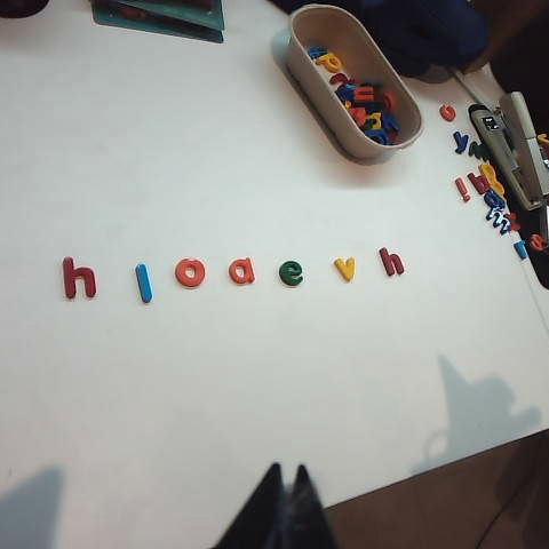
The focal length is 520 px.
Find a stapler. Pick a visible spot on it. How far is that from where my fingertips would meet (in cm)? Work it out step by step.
Where the fingertips would meet: pixel (287, 484), depth ≈ 9.5 cm
Stapler: pixel (507, 132), depth ≈ 73.6 cm
Forward = object depth - fingertip depth = 73.6 - 9.5 = 64.1 cm
Right of the fingertips ≈ 24.8 cm
Down from the fingertips ≈ -24.1 cm
Straight-line distance = √(forward² + right² + down²) = √(64.1² + 24.8² + (-24.1)²) = 72.8 cm
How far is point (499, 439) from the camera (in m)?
0.54
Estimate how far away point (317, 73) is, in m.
0.55
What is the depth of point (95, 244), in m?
0.42
